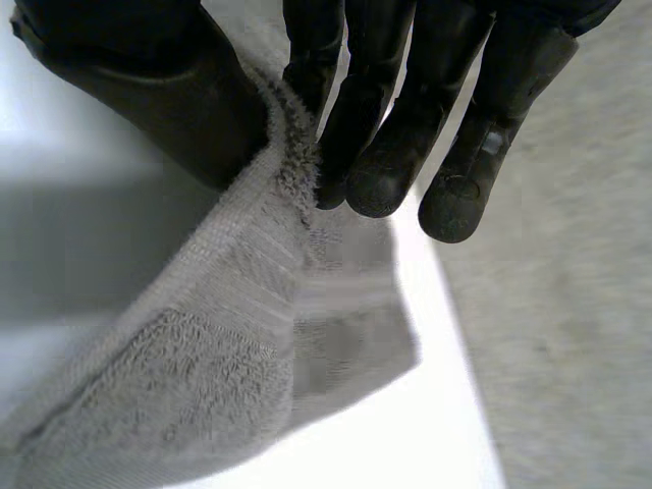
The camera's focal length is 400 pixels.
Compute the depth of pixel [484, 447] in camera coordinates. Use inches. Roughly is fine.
22in, roughly.
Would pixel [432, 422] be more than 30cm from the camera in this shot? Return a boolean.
true
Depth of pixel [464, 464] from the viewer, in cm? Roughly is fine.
About 48cm.
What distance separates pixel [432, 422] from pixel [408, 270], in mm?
Around 179mm.
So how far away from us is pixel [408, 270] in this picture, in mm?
It's roughly 514mm from the lens.
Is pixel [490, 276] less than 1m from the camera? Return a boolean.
true
